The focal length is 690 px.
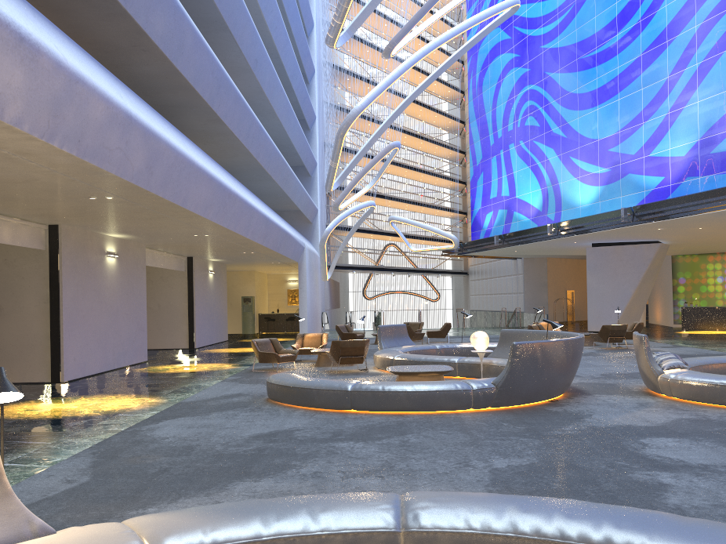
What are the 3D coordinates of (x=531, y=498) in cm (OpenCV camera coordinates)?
(101, 135, 410)

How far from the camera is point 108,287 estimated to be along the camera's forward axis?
1765 centimetres

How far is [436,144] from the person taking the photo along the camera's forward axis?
5578 cm

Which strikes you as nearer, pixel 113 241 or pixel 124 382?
pixel 124 382

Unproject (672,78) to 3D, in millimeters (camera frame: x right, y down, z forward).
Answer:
(10864, -6781, 24618)

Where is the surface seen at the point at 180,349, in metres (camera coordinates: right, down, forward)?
(-6.66, 2.85, 25.34)

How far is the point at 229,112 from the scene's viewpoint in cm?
1687

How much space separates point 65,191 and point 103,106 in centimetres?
294

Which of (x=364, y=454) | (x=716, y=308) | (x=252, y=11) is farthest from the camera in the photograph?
(x=716, y=308)

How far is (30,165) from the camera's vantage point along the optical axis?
8.94m

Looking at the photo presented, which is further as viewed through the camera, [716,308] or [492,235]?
[492,235]

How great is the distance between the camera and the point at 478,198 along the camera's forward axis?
39773mm

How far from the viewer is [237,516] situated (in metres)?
3.88

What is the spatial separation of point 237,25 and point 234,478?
47.6 feet

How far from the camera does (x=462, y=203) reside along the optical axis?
59268 millimetres

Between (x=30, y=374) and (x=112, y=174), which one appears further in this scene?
(x=30, y=374)

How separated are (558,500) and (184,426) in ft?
20.8

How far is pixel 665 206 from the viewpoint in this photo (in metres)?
22.7

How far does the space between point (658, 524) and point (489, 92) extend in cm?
3698

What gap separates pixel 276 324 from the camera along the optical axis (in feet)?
125

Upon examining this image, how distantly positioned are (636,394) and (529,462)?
5.33m

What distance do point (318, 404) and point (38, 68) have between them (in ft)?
18.9

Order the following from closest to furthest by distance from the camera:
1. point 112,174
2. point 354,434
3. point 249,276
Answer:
point 354,434 → point 112,174 → point 249,276
